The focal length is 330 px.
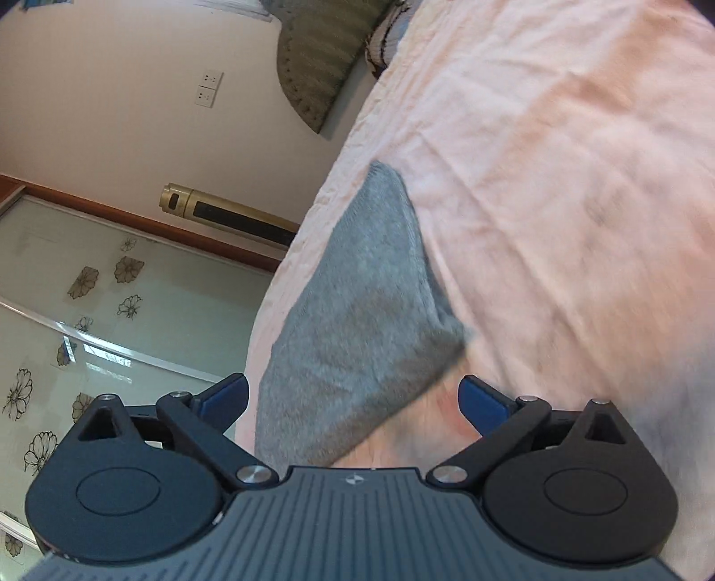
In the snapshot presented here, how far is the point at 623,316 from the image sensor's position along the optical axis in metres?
0.083

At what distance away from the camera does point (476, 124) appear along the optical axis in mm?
197

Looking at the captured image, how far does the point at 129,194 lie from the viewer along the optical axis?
4.424ft

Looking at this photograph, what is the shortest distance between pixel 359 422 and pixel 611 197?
0.182 metres

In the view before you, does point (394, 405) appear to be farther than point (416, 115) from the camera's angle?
No

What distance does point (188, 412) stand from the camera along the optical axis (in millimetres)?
77

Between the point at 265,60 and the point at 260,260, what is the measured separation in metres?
0.991

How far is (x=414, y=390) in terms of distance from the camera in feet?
0.611

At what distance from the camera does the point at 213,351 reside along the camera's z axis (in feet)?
3.979

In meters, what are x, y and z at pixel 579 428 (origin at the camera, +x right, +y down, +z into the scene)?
(0.057, 0.032, 0.065)

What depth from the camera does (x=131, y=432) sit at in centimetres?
6.4

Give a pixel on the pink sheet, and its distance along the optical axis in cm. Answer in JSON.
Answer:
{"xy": [559, 179], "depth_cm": 12.3}

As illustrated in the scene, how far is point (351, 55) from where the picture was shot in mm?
1022

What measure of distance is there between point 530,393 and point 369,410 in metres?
0.104

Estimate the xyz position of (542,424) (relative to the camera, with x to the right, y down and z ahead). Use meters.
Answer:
(0.050, 0.033, 0.072)

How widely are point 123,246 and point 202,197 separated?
21.02 inches

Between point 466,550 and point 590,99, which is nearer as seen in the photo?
point 466,550

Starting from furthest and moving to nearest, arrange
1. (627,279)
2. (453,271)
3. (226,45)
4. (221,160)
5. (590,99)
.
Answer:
(221,160) → (226,45) → (453,271) → (590,99) → (627,279)
